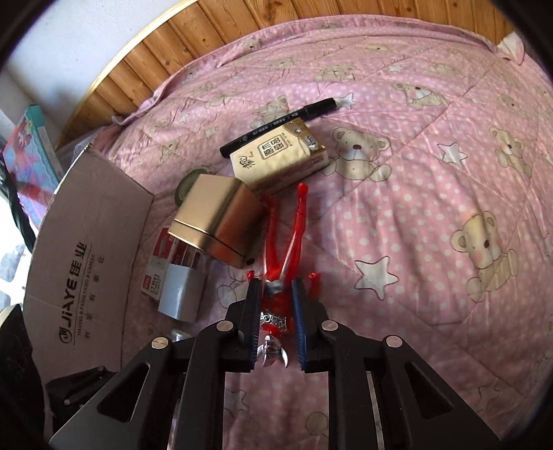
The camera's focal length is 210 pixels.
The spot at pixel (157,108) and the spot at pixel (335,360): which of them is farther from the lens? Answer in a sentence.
Comparing the spot at pixel (157,108) with the spot at pixel (335,360), the object at greater depth is the spot at pixel (157,108).

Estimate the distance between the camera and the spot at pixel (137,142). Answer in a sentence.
Relative to the camera, the spot at pixel (137,142) sits at a depth of 36.9 cm.

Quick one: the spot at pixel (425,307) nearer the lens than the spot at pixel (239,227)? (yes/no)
Yes.

